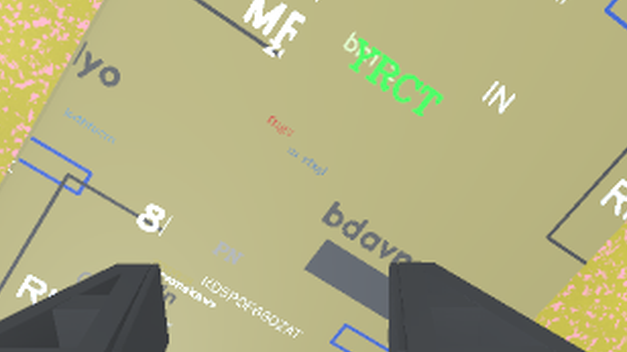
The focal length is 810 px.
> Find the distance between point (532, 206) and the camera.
0.176 meters, roughly.
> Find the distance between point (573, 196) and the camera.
0.174 meters, roughly.
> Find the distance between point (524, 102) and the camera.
0.167 meters, roughly.
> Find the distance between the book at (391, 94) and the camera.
0.167 meters, roughly.
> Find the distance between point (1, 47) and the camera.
0.196 meters, roughly.
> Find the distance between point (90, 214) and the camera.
0.179 meters, roughly.
